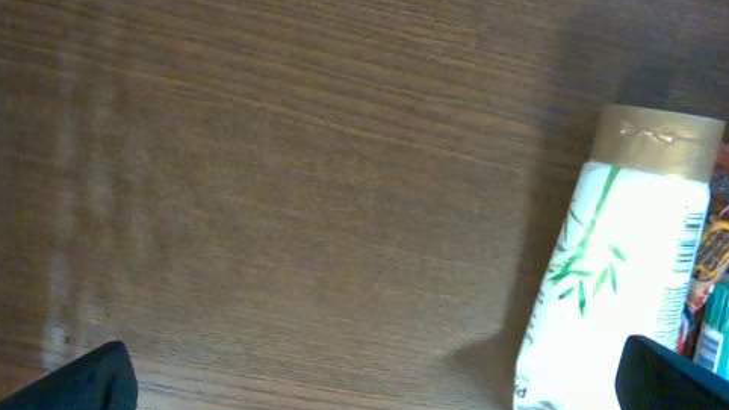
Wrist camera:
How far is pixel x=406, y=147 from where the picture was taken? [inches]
10
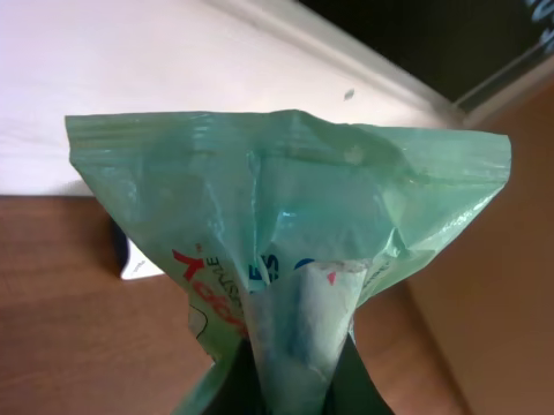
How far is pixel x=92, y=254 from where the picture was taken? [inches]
22
